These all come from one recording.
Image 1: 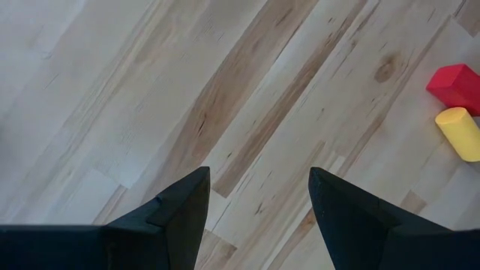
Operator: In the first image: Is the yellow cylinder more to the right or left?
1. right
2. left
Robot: 1
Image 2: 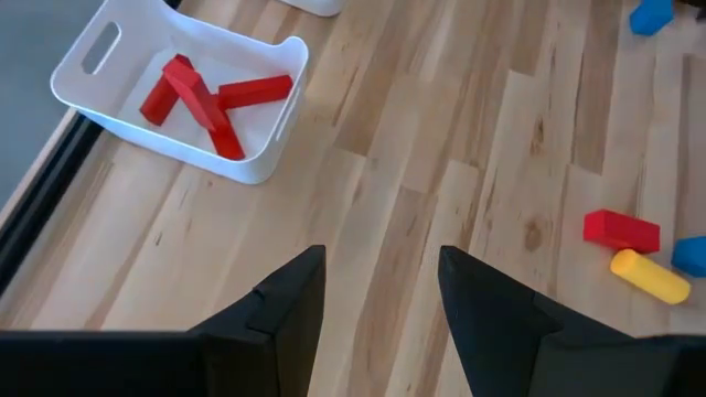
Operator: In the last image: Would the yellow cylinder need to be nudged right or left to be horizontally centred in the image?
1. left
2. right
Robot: 1
